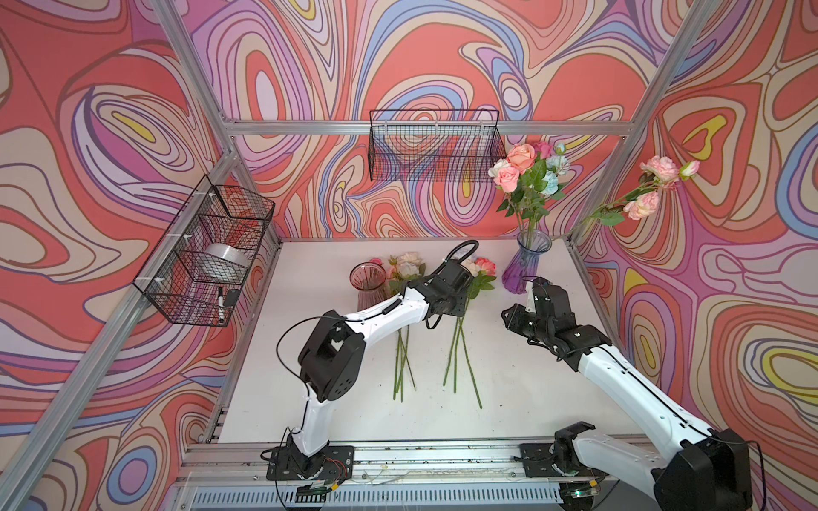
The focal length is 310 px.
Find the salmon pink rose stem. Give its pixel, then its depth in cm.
(521, 156), 77.9 cm
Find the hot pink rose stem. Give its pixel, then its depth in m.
(544, 150), 0.885 m
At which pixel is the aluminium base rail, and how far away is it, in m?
(482, 475), 0.738 m
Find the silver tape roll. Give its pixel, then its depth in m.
(220, 254), 0.747 m
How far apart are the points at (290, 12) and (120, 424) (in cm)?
95.4
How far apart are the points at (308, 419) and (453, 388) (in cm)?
42.4
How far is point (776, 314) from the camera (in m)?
0.571
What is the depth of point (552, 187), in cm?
84.8
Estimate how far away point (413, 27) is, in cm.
76.6
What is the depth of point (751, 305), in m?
0.618
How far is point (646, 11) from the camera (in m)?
0.740
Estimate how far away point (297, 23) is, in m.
0.753
